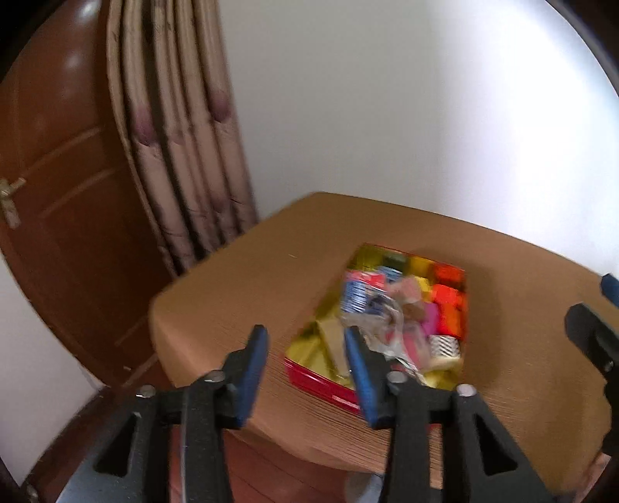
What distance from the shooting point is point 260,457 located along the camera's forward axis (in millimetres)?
588

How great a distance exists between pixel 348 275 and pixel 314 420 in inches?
7.93

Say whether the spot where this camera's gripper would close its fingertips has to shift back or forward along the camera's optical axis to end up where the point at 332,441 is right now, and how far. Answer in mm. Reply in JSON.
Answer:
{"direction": "forward", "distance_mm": 59}

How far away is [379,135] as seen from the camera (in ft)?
1.830

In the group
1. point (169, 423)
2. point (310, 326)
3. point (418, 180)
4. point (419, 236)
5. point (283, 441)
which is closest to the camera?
point (169, 423)

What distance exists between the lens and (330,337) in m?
0.275

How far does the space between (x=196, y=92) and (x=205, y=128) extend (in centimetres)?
14.8

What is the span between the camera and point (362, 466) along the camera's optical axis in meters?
0.165

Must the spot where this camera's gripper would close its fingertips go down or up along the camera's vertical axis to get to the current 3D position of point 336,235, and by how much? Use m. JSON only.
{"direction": "up", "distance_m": 0.096}

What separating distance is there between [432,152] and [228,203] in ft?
2.396

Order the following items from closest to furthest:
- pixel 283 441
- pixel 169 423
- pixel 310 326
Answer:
pixel 169 423
pixel 283 441
pixel 310 326

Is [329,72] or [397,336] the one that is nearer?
[397,336]

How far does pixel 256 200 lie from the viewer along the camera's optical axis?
956 mm

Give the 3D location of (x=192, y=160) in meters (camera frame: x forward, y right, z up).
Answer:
(0.703, -0.396, 0.356)

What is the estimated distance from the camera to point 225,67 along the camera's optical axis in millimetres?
629

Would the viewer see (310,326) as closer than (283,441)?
No

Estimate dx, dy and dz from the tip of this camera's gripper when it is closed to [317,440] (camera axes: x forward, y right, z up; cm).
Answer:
(6.3, 1.1, -14.2)

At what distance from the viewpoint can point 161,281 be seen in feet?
2.591

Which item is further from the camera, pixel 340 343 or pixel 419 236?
pixel 419 236

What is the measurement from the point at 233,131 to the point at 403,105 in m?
0.608

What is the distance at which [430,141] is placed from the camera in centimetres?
49.0

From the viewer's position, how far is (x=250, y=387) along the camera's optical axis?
8.0cm

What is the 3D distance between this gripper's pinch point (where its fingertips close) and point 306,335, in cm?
15.2

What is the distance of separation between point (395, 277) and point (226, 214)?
735 millimetres

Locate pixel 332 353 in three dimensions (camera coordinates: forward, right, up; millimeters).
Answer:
(261, 29, -102)

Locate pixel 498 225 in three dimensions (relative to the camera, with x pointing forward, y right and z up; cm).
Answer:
(48.9, 51.4, 10.4)

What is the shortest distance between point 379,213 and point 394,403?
1.859 feet
